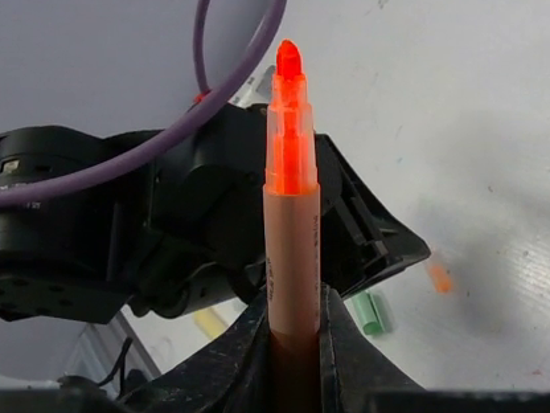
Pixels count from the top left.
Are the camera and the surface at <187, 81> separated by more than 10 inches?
yes
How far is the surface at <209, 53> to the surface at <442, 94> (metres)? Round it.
roughly 0.45 metres
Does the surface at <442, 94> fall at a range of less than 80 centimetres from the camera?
yes
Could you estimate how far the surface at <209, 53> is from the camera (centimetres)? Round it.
roughly 82 centimetres
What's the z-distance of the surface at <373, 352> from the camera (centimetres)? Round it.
roughly 9 centimetres
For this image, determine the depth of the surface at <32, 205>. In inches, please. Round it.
roughly 9 inches
